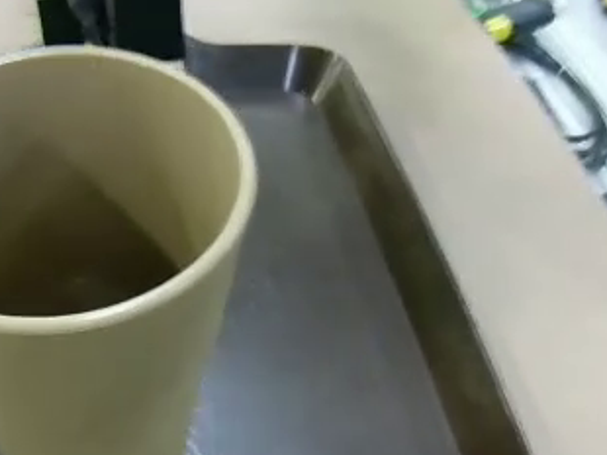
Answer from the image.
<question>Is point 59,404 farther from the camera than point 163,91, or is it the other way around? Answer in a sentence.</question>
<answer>Point 163,91 is further.</answer>
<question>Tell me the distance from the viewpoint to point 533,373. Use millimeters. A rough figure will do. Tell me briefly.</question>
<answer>Roughly 346 millimeters from the viewpoint.</answer>
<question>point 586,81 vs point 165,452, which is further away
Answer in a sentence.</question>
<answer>Point 586,81 is the farther one.</answer>
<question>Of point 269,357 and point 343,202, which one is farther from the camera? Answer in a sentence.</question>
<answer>I think point 343,202.</answer>
